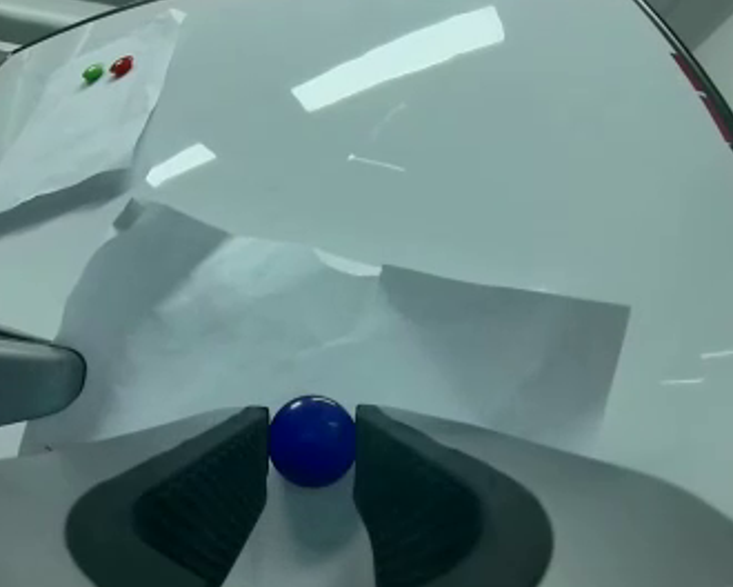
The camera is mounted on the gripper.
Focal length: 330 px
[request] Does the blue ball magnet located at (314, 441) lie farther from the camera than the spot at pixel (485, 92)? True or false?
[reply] false
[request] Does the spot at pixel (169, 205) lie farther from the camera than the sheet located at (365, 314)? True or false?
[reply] true
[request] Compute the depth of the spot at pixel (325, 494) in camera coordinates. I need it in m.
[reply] Roughly 0.116 meters.
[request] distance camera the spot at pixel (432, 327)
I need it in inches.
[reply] 5.4 inches, roughly.
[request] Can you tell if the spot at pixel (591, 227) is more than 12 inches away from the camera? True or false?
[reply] false
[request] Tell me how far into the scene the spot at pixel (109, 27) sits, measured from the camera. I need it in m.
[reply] Around 0.320 meters.
